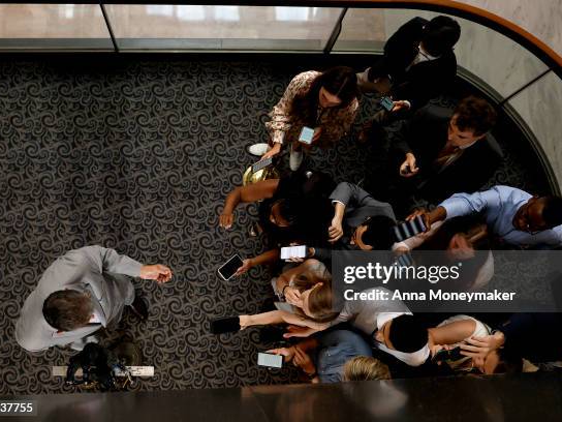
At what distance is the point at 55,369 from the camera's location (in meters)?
3.26

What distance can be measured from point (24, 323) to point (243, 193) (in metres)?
1.56

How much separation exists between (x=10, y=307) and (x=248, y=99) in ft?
7.92

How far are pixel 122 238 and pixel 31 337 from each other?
1.05m

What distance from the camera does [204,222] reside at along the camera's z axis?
3.82 m

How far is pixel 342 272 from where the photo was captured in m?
3.16

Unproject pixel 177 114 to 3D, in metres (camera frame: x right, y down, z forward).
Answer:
(-0.83, -0.78, 3.92)

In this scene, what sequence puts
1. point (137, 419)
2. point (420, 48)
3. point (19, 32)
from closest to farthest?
point (137, 419) → point (420, 48) → point (19, 32)

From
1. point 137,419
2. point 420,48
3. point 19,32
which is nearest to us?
point 137,419

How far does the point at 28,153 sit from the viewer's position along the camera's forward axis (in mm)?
3776

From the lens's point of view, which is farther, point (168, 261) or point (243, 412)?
point (168, 261)

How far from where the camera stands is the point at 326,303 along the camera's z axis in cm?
288

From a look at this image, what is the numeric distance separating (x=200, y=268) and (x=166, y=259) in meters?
0.27

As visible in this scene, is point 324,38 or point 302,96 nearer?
point 302,96

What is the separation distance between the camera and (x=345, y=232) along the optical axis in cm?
324

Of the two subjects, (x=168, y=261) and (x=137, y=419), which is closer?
(x=137, y=419)

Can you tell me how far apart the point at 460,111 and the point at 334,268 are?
1.22 metres

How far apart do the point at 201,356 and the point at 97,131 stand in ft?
6.33

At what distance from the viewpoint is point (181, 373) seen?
365cm

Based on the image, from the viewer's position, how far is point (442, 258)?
10.6 feet

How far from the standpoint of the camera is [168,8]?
362 cm

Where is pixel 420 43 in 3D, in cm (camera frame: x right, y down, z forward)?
(87, -104, 306)

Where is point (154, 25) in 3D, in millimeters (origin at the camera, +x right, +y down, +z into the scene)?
(-963, -1411, 3705)
